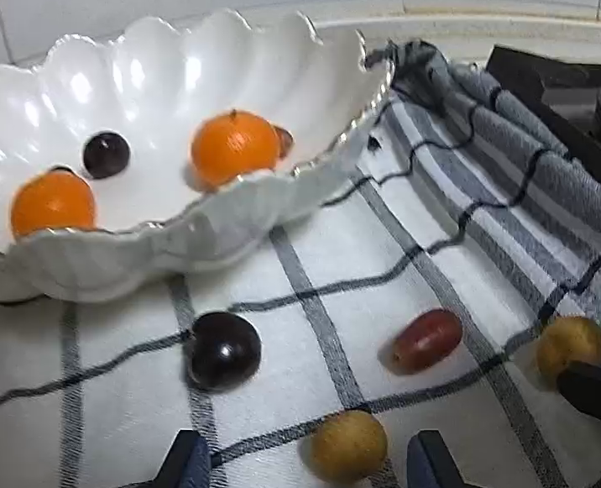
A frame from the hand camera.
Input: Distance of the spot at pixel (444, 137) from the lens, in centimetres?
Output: Approx. 31.4cm
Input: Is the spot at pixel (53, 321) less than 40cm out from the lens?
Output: Yes
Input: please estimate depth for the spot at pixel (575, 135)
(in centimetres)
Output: Approx. 23.7cm
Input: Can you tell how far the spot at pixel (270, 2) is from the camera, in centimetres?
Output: Approx. 40.3cm
